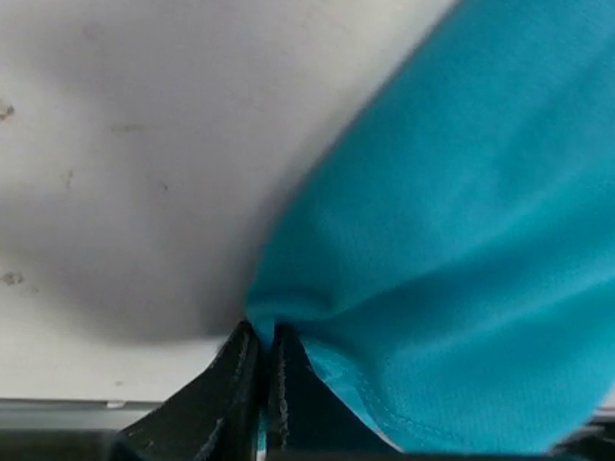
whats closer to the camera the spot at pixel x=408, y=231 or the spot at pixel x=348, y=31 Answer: The spot at pixel x=348, y=31
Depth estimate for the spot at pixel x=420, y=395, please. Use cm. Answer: 15.7 cm
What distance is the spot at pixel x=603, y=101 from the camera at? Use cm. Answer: 11.8 cm
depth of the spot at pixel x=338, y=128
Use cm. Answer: 10.8 cm
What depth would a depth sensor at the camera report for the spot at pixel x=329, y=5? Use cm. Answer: 8.9 cm
